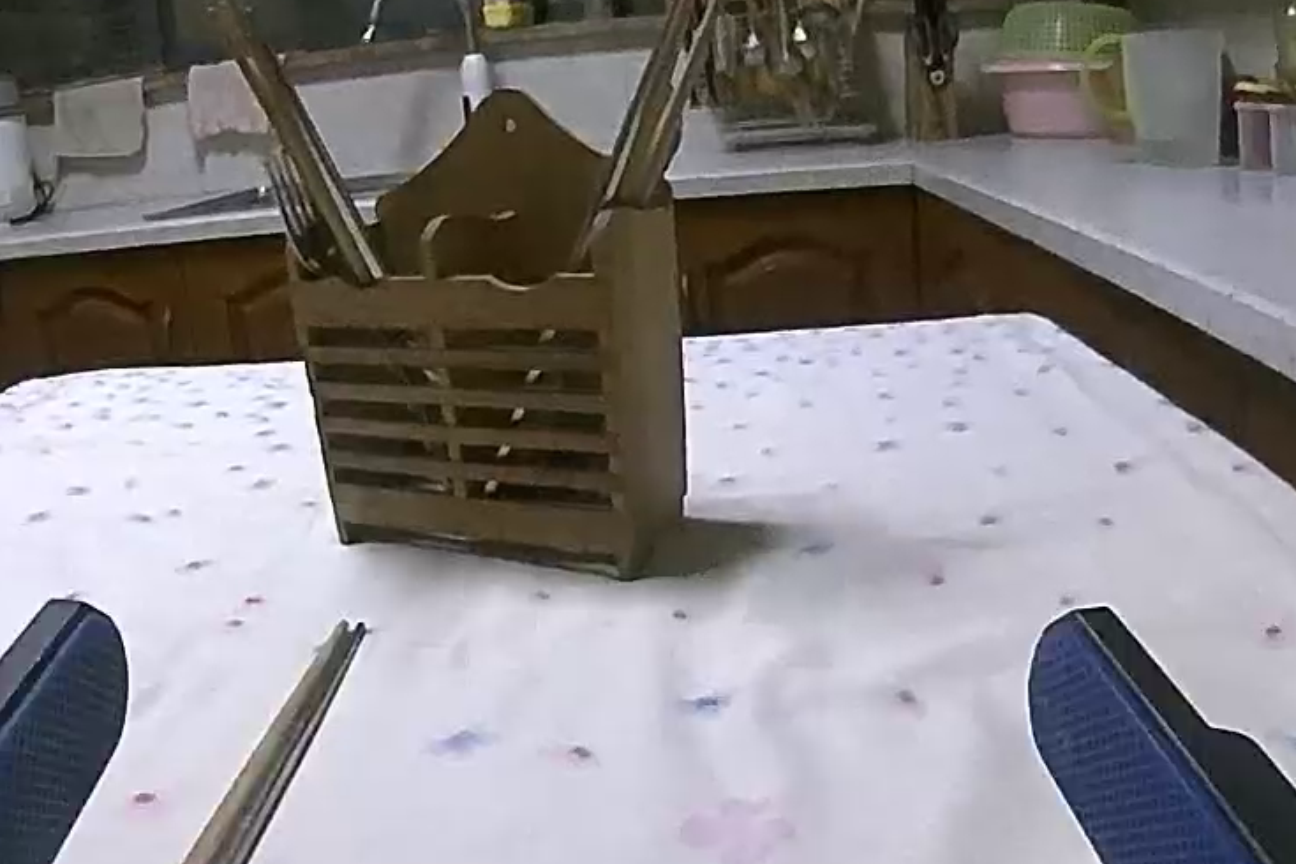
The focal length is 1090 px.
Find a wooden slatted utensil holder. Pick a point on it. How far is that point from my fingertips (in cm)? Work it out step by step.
Where the fingertips would meet: at (580, 594), depth ≈ 12.9 cm
Wooden slatted utensil holder: at (494, 402), depth ≈ 41.1 cm
Forward = object depth − fingertip depth = 41.1 − 12.9 = 28.2 cm
Right of the fingertips ≈ -3.0 cm
Down from the fingertips ≈ 0.4 cm
Straight-line distance = √(forward² + right² + down²) = √(28.2² + (-3.0)² + 0.4²) = 28.4 cm
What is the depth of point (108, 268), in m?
1.560
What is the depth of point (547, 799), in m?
0.268
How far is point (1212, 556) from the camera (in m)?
0.334
